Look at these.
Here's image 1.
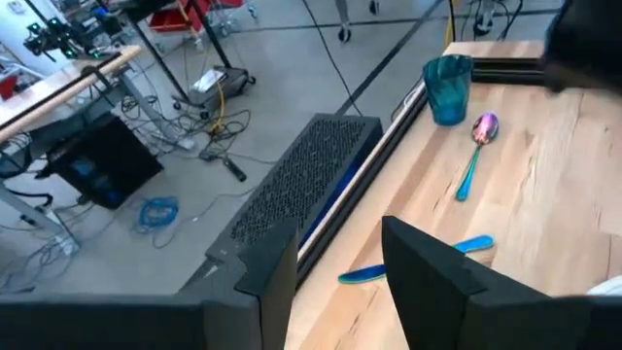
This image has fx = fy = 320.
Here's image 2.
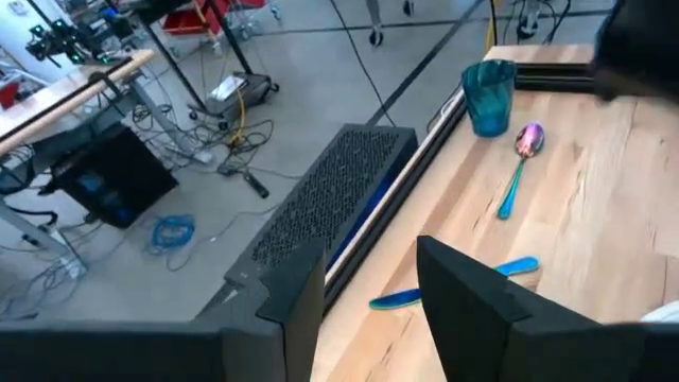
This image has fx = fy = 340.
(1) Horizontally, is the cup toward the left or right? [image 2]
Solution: Right.
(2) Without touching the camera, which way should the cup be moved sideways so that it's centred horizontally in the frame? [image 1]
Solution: Left.
